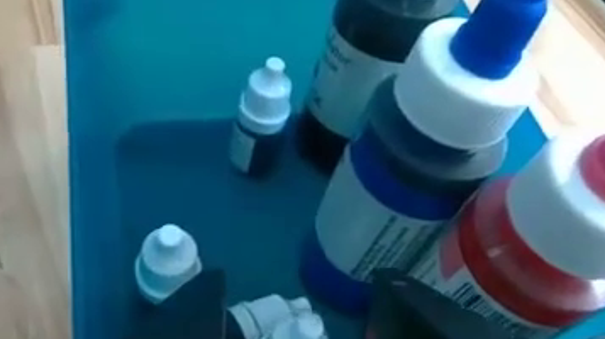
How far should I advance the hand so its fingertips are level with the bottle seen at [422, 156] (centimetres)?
about 2.2 cm
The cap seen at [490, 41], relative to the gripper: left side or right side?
right
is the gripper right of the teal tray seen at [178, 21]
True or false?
true
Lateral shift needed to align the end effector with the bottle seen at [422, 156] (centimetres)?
2.7 cm right
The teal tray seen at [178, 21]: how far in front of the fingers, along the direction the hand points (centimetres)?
about 9.8 cm
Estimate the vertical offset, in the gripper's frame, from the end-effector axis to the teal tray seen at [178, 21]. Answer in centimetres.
4.5 cm up
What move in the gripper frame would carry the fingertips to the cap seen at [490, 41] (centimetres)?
3.5 cm right / 4.6 cm up / 1.5 cm forward
